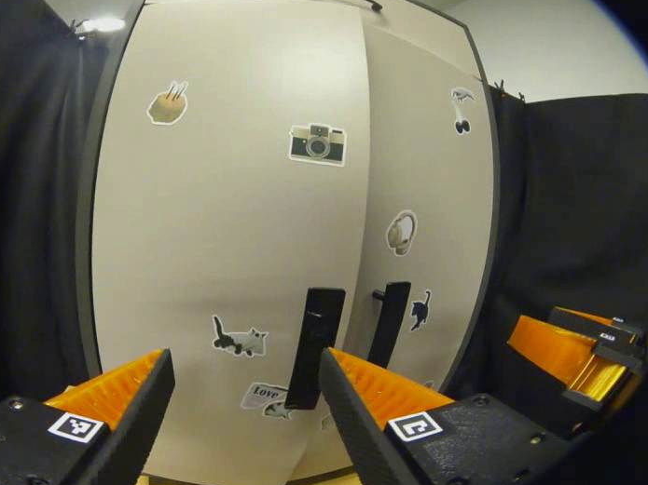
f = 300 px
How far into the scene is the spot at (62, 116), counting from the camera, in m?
0.547 metres

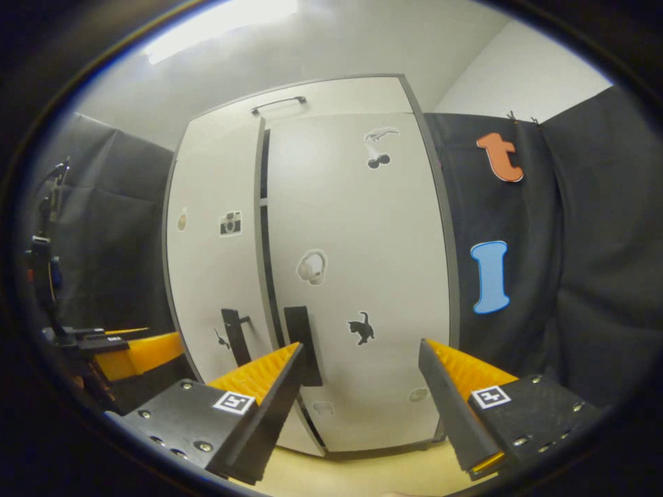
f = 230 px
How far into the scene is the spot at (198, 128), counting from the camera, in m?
0.421 metres

